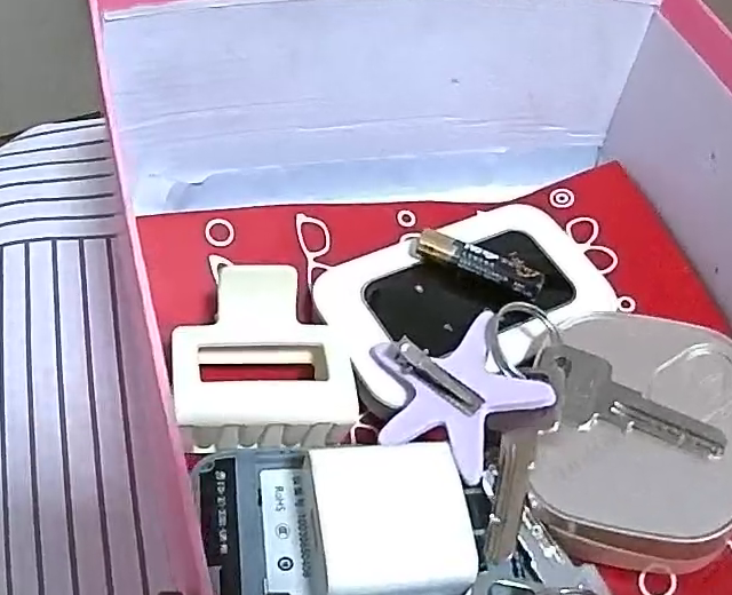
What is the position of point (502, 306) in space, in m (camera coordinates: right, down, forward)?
(0.045, 0.002, 0.280)

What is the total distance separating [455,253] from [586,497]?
0.300 ft

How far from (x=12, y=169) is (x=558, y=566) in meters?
0.260

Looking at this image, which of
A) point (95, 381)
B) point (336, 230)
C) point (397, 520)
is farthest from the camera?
point (336, 230)

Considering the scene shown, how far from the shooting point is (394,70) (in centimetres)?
29.1

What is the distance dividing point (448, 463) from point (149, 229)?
0.128 metres

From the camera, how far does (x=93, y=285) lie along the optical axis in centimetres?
29.7

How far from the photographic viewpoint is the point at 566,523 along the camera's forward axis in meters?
0.227

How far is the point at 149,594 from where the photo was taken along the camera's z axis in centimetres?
22.9

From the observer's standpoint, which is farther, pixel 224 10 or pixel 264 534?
pixel 224 10

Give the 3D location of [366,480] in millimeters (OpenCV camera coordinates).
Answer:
(1, 48, 224)

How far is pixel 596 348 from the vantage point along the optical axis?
0.844 ft

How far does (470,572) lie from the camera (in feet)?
0.698

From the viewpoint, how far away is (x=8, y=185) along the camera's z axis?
0.325 meters

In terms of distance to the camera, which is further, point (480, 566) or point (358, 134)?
point (358, 134)

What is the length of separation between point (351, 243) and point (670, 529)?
0.483ft

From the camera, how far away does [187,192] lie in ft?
0.984

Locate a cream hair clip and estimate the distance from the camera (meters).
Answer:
(264, 372), 0.253 meters

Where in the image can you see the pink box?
[196,441]

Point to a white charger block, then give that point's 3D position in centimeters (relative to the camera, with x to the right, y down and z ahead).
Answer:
(390, 532), at (0.7, 6.0, 21.6)
